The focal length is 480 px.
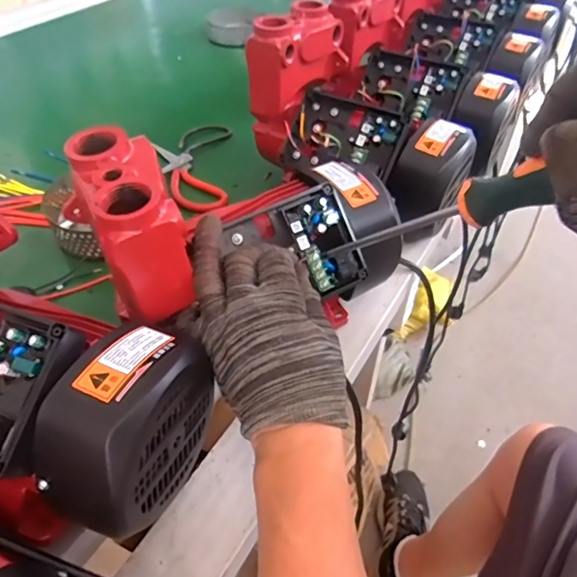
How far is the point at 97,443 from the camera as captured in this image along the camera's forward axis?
0.258 meters

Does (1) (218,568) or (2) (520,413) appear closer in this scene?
(1) (218,568)

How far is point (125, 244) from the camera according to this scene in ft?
0.956

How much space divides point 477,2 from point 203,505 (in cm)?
86.1

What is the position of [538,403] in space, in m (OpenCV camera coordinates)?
(0.636, 0.293, 1.232)

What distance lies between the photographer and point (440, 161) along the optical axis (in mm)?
483

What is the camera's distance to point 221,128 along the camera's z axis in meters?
0.737

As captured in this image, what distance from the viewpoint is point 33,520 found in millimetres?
308

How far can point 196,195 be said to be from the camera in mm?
640

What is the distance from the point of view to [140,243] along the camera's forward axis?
29.6cm

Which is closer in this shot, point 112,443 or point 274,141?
point 112,443

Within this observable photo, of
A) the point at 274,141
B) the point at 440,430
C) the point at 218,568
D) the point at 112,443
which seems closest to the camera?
the point at 112,443

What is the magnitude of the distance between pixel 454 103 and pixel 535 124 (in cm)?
41.2

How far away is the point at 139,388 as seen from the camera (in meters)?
0.275

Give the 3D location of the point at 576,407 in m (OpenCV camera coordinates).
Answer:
(0.728, 0.300, 1.222)

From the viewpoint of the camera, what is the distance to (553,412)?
1.238 metres

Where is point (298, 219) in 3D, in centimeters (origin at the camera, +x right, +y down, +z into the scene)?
(0.8, -5.5, 38.8)

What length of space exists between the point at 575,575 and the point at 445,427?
736 millimetres

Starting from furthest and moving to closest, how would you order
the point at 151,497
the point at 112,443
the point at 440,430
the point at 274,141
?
the point at 440,430, the point at 274,141, the point at 151,497, the point at 112,443

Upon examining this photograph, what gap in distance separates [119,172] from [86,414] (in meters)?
0.156

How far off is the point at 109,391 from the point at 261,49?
1.249 ft

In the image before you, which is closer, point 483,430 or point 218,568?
point 218,568

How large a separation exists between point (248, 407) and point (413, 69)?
0.490m
